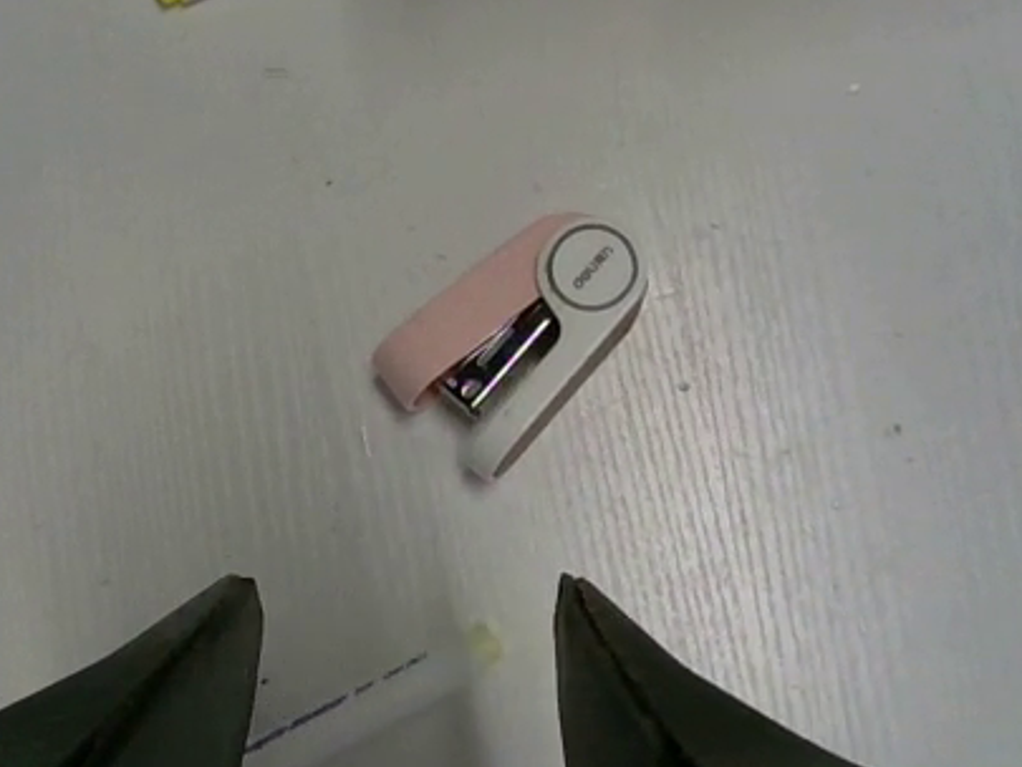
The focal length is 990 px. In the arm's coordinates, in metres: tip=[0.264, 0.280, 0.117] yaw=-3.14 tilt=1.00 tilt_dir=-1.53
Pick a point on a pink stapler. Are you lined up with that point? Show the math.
Pink stapler: pixel (511, 339)
Going straight down, the gripper lands at: (446, 603)
Error right in the picture ≈ 0.016 m
Error up in the picture ≈ 0.063 m
Picture right, in the arm's axes = (cos(yaw), sin(yaw)) = (cos(-3.14), sin(-3.14)) = (-1.000, -0.002)
Picture up, in the arm's axes = (-sin(yaw), cos(yaw)) = (0.002, -1.000)
Move = error right · picture right + error up · picture up = 0.016 · (-1.000, -0.002) + 0.063 · (0.002, -1.000) = (-0.016, -0.063) m
Target = tip + move = (0.264, 0.280) + (-0.016, -0.063) = (0.248, 0.217) m
Distance to move = √((-0.016)² + (-0.063)²) = 0.065 m
Lined up (within 0.02 m)? 0.065 ≥ 0.02, so no
